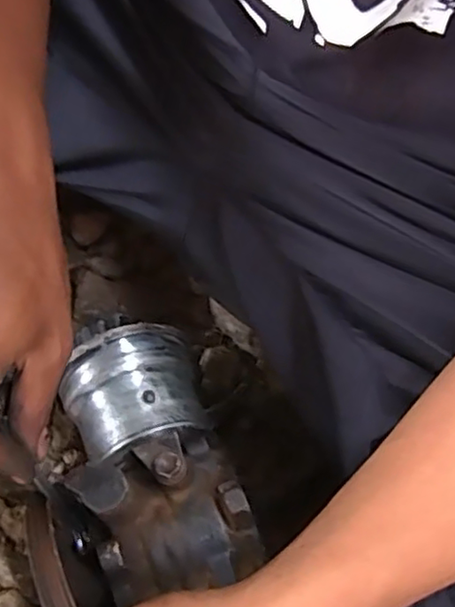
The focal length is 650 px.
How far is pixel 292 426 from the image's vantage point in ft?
1.59

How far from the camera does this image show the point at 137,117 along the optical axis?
387mm

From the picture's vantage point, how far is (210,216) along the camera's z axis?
1.251 ft

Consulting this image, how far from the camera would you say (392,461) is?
265 millimetres

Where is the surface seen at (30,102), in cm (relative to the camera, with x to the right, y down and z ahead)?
(-8.7, -8.6, 30.8)

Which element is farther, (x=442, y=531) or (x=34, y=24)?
(x=34, y=24)

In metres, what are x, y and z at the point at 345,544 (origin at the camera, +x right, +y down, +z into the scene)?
(0.047, 0.097, 0.249)

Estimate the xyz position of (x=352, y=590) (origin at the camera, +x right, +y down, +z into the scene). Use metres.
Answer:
(0.050, 0.115, 0.245)

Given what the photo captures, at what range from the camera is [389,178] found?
328 millimetres

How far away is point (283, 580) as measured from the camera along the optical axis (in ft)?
0.83

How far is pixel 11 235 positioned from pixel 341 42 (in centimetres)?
15.3

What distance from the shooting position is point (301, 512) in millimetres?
423

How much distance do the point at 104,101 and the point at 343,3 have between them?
7.02 inches

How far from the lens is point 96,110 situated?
39.3 centimetres

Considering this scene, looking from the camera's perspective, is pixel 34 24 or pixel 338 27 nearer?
pixel 338 27

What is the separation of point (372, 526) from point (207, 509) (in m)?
0.13

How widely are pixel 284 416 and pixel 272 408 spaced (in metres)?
0.01

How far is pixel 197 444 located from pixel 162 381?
0.05 meters

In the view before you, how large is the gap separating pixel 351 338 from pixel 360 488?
8.7 cm

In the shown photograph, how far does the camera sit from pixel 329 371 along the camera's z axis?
340 mm
